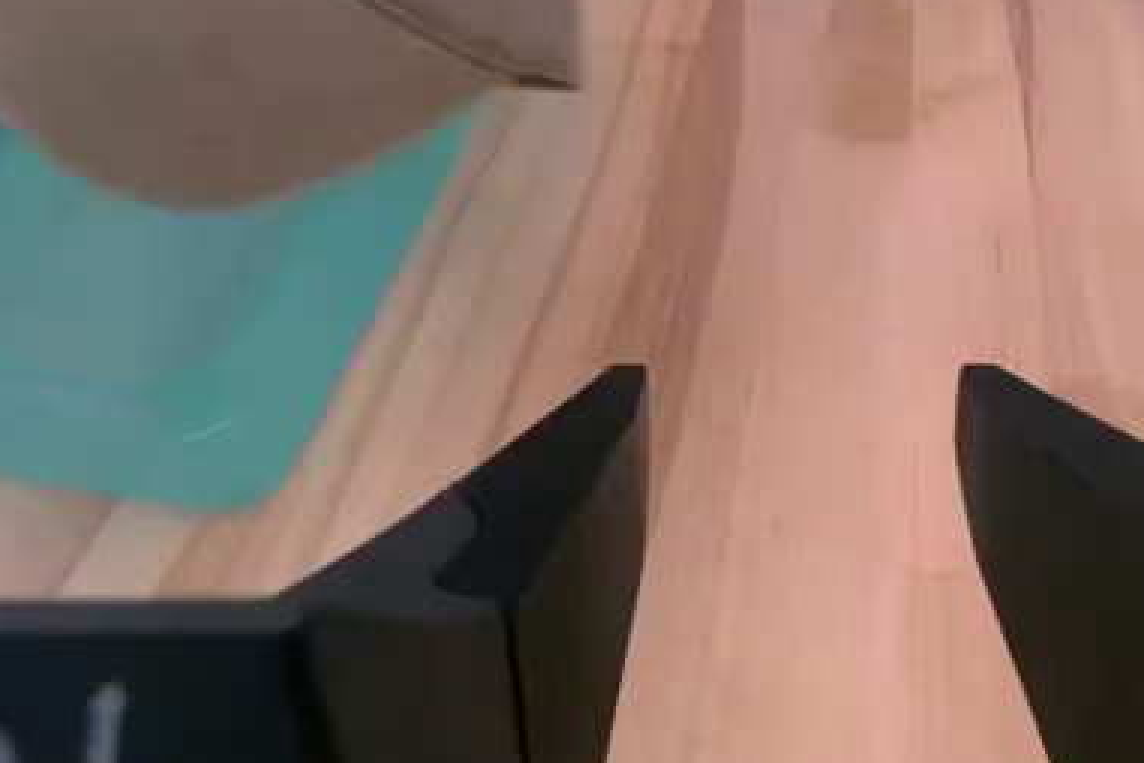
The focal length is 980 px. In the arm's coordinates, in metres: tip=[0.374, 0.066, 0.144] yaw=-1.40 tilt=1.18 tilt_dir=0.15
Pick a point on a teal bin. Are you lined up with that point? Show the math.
Teal bin: pixel (28, 328)
Spot straight below the gripper: below the image
Error right in the image ≈ -0.207 m
Error up in the image ≈ 0.125 m
Image right, in the arm's axes = (cos(yaw), sin(yaw)) = (cos(-1.40), sin(-1.40)) = (0.170, -0.985)
Image up, in the arm's axes = (-sin(yaw), cos(yaw)) = (0.985, 0.170)
Move = error right · image right + error up · image up = -0.207 · (0.170, -0.985) + 0.125 · (0.985, 0.170) = (0.088, 0.225) m
New position = tip + move = (0.374, 0.066) + (0.088, 0.225) = (0.462, 0.291) m
Length of the move = √(0.088² + 0.225²) = 0.242 m
Lined up (within 0.02 m)? 0.242 ≥ 0.02, so no
